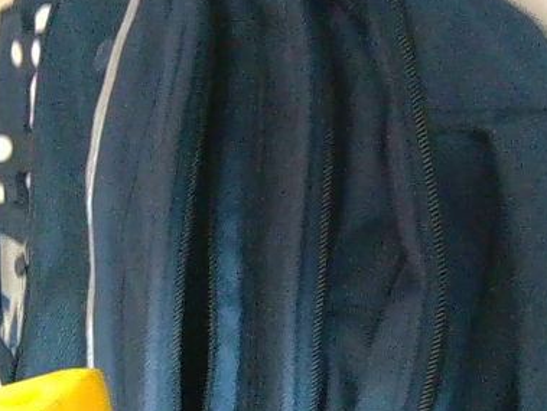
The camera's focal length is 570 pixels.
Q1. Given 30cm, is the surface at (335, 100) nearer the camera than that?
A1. yes

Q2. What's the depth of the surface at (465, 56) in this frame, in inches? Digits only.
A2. 6.9

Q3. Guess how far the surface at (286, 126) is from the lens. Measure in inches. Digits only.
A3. 6.9

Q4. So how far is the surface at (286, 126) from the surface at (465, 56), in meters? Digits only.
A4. 0.062

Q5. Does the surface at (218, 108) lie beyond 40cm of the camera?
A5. no

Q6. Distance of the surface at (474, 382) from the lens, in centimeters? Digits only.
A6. 17.4

